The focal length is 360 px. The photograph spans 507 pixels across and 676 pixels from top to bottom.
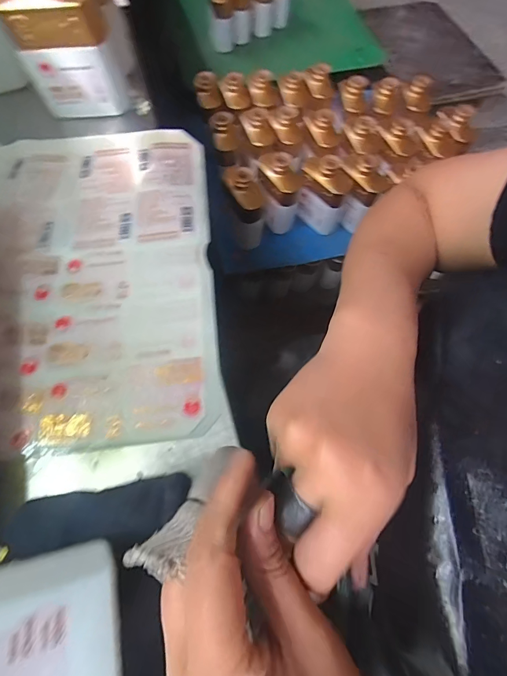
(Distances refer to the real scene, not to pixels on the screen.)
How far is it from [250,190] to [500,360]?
1.862 ft

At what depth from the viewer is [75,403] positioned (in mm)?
350

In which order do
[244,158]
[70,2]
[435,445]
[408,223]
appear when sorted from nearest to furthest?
[435,445]
[408,223]
[70,2]
[244,158]

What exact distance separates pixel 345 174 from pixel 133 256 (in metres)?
0.493

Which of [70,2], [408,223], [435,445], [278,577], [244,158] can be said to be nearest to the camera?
[278,577]

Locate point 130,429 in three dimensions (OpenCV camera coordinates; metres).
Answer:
(-0.116, 0.083, 0.344)

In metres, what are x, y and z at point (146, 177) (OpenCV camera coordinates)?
(-0.137, -0.206, 0.437)

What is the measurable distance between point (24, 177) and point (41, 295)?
0.179 m

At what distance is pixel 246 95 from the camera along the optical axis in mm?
764

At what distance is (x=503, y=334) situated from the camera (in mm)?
195

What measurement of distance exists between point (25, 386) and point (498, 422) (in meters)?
0.383

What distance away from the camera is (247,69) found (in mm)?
1146

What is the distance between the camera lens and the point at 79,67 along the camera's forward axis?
409 millimetres

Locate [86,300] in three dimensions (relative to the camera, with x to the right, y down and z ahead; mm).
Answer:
(-181, -43, 382)

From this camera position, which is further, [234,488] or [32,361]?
[32,361]

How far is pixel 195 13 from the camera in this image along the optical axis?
95.3cm

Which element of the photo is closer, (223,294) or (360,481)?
(360,481)

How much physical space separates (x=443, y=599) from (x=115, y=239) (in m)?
0.416

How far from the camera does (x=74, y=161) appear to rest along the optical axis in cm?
45.1

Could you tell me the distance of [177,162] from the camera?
445 mm

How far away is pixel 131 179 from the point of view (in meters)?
0.438

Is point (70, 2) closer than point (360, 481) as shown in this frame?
No

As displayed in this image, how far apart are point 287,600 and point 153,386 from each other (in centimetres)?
24.0
